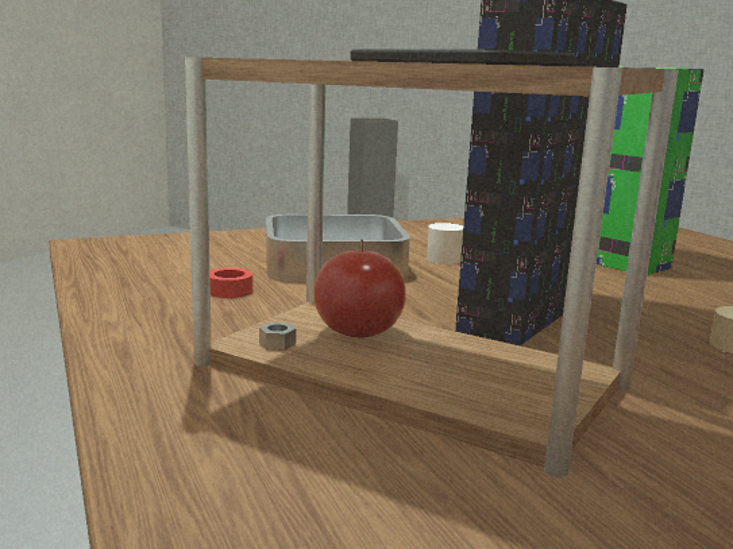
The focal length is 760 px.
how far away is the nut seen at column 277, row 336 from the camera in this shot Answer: roughly 59.0cm
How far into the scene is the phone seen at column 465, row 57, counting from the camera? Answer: roughly 45.3cm
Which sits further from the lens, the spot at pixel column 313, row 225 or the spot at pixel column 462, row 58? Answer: the spot at pixel column 313, row 225
